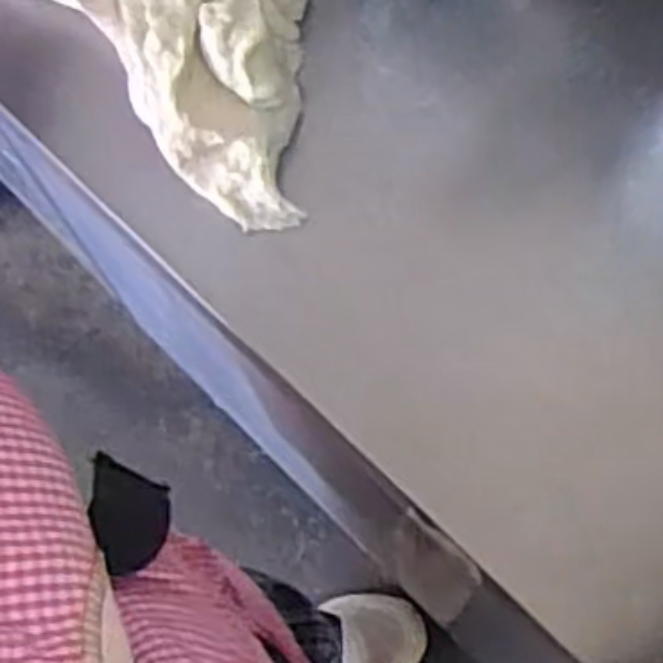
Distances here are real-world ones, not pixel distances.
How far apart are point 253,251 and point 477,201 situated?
0.425ft

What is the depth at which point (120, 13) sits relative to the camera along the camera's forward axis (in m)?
0.575

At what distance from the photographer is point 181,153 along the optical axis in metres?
0.577

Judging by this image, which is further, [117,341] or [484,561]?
[117,341]

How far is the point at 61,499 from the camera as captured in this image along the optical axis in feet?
1.050

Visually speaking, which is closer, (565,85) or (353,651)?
(565,85)

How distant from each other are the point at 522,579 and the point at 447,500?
2.00 inches

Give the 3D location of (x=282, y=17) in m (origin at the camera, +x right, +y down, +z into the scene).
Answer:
(-0.026, -0.168, 0.581)

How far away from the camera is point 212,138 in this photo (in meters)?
0.575

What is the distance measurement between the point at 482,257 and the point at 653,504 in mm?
154

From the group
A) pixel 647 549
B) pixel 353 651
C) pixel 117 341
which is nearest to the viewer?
pixel 647 549

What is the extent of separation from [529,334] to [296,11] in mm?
218

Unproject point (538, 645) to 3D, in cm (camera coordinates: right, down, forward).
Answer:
(20.3, 30.6, 112.5)

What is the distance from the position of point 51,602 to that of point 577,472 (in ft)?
1.096

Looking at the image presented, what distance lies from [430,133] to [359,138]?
4.2 cm

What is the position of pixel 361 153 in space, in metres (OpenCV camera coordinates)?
(0.017, -0.101, 0.621)

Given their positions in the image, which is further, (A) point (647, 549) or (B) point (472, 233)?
(B) point (472, 233)

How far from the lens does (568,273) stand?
601 millimetres

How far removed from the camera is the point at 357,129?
626 mm

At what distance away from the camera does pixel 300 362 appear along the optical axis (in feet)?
1.898

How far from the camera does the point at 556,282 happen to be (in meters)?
0.600

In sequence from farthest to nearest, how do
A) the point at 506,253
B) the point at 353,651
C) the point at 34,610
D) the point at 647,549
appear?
the point at 353,651 > the point at 506,253 > the point at 647,549 > the point at 34,610

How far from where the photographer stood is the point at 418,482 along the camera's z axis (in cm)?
56.2
